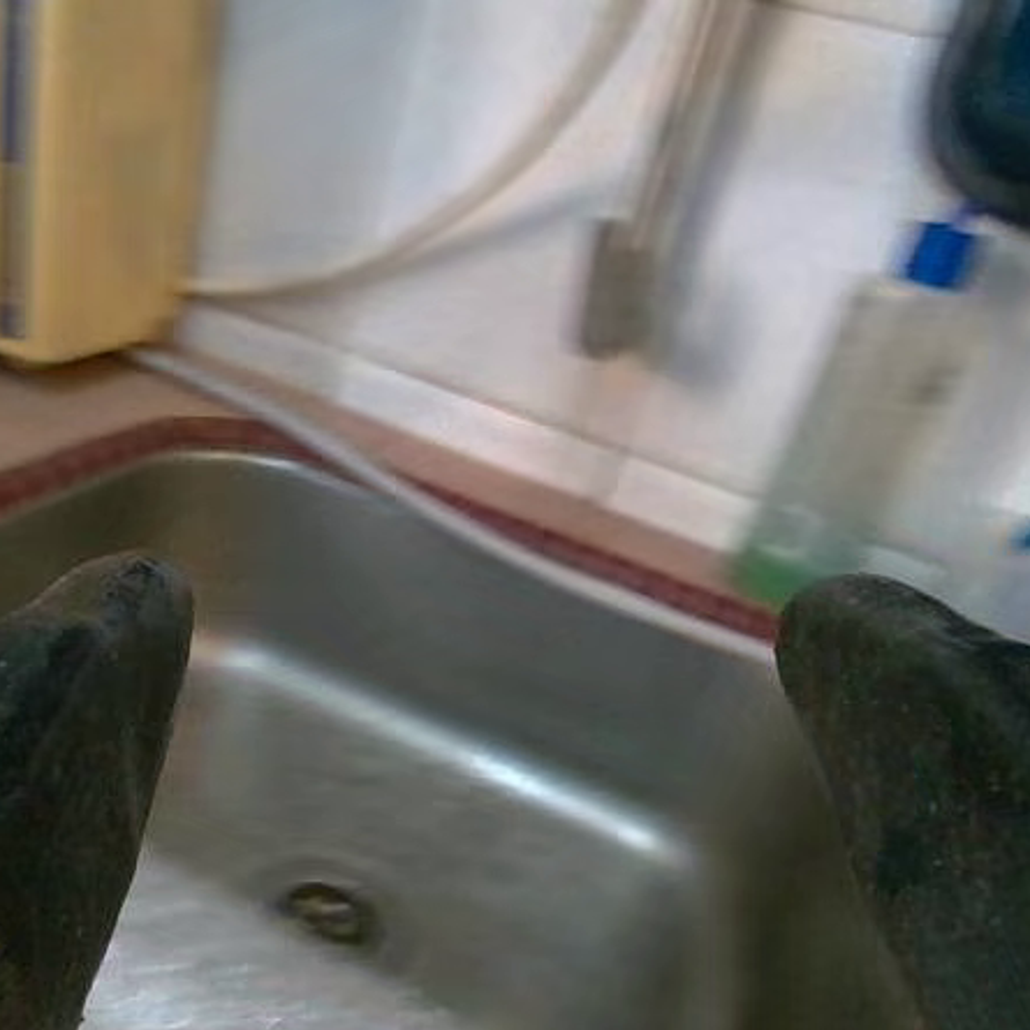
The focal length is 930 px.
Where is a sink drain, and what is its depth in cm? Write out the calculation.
Pixel: (325, 908)
Edges: (295, 887), (375, 938)
Size in the image = √((375 − 295)² + (938 − 887)²) = 95 px
Physical size ≈ 4.7 cm
Distance = focal length × physical size / size in the image = 930 × 4.7 / 95 = 46.0 cm
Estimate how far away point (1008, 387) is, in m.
0.449
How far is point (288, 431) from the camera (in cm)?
53.4
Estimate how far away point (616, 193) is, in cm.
49.2
